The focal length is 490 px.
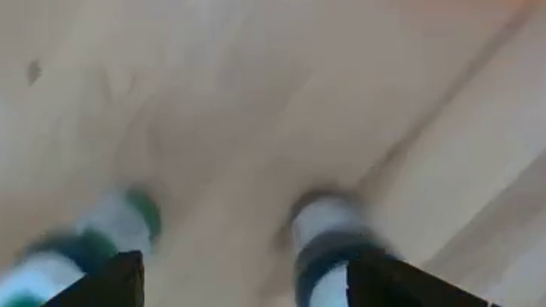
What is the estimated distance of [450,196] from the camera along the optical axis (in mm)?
230

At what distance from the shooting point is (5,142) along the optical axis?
221mm

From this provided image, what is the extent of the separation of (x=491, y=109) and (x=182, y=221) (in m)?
0.144

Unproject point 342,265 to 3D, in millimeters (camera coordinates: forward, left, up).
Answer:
(152, -20, -34)

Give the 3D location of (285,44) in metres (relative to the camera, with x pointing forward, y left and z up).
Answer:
(0.217, -0.004, 0.047)

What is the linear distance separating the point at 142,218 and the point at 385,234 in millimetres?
111

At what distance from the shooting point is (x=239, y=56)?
8.56 inches

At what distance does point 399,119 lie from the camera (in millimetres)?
224

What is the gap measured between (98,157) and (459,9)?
170 millimetres

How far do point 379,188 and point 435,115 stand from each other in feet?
0.129

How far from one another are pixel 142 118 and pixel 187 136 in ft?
0.074

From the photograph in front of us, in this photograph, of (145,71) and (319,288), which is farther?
(145,71)

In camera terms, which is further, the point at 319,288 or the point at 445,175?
the point at 445,175

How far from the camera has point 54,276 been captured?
0.133 meters

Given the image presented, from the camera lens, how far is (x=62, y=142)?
0.222 m

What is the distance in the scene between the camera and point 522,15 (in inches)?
8.58

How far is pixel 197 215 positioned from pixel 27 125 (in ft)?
0.305

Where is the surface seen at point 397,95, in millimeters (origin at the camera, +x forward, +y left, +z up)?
(222, -52, 25)

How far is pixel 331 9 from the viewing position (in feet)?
0.707

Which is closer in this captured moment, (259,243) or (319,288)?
(319,288)

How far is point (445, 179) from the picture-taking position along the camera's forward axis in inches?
9.01
